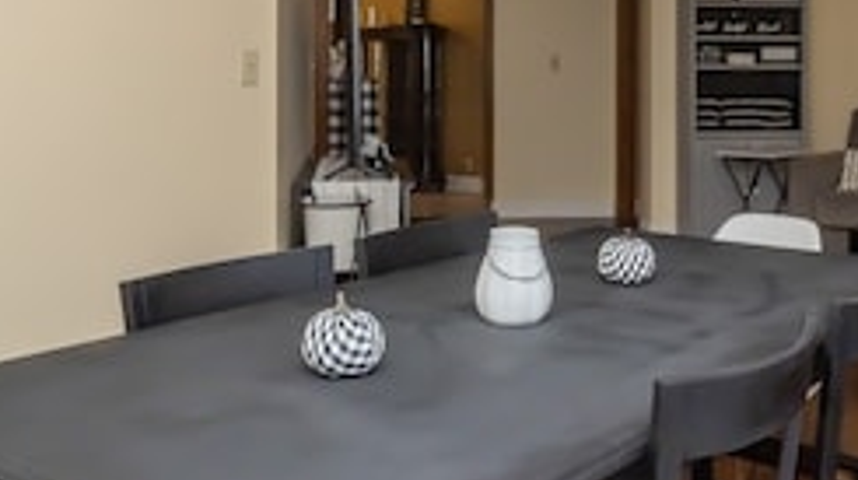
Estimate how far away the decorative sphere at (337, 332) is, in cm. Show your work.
Opposite edges: (299, 341), (387, 341)
Real size: about 11.9 cm
Size in pixels = 387 - 299 = 88 px
Focal length: about 1060 px
Depth = focal length * real size / size in pixels = 1060 * 11.9 / 88 = 143.3 cm
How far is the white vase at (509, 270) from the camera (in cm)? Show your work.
Opposite edges: (514, 225), (514, 327)
Real size: about 16.4 cm
Size in pixels = 327 - 225 = 102 px
Depth = focal length * real size / size in pixels = 1060 * 16.4 / 102 = 170.4 cm
